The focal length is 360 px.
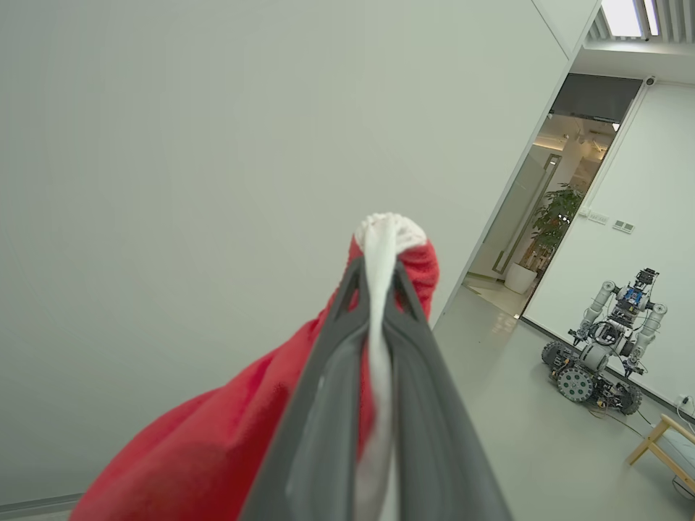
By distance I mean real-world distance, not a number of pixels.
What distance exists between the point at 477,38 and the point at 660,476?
2327 mm

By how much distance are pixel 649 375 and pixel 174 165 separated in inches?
138.02

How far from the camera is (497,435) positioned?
5.202 feet

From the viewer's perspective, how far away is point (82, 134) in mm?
409

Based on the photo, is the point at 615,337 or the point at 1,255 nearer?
the point at 1,255

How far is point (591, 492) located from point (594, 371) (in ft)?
3.476

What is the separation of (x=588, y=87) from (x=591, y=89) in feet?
0.101

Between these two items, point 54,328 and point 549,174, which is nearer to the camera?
point 54,328

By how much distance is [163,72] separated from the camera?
421 mm

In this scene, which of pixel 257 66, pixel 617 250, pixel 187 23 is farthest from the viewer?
pixel 617 250

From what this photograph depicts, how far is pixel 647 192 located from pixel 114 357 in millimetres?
3632

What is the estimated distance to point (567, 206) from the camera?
349.2cm

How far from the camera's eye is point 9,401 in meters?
0.505

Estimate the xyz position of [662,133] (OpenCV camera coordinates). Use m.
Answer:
(2.608, -1.050, 2.665)

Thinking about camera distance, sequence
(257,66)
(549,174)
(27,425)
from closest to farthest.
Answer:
(257,66) → (27,425) → (549,174)

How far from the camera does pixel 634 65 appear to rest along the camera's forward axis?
101.93 inches

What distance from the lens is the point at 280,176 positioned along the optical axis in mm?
569

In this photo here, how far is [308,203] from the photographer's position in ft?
2.027

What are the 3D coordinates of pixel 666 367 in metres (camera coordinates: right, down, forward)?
(2.439, 0.829, 2.518)

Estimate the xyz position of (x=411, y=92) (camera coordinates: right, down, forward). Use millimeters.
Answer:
(118, -308, 628)

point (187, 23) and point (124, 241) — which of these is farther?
point (124, 241)

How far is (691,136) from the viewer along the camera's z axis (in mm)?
2519

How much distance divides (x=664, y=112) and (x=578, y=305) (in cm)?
176.1
